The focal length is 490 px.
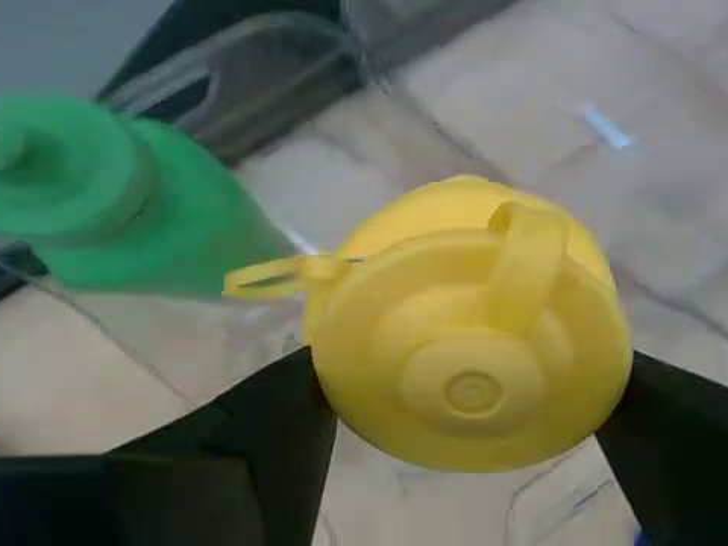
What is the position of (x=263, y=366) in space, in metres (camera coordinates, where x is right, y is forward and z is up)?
(-0.055, 0.271, -0.051)

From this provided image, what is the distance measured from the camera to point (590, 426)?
0.267ft

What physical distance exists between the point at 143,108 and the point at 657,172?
0.305 meters

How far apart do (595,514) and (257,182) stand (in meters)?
0.270

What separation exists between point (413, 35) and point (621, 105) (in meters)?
0.136

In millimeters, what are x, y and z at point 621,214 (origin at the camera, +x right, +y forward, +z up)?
(157, 290, 36)

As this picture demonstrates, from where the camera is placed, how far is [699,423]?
0.063m

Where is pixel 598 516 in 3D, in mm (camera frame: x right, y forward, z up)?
(136, 272, -141)

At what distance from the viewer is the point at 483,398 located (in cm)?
7.5

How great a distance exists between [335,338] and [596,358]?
41 millimetres

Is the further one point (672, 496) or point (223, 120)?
point (223, 120)

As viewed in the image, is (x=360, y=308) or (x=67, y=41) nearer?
(x=360, y=308)

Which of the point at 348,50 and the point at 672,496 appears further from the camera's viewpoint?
the point at 348,50

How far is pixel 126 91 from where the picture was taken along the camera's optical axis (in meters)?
0.278

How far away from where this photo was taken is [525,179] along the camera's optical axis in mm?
288

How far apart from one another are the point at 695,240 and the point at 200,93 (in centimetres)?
30.7

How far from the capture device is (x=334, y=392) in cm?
8.4

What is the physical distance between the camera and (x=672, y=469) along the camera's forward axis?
69 mm

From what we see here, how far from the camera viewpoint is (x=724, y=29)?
0.996ft

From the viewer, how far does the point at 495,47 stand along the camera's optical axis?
29.4 cm

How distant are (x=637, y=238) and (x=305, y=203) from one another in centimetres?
20.0
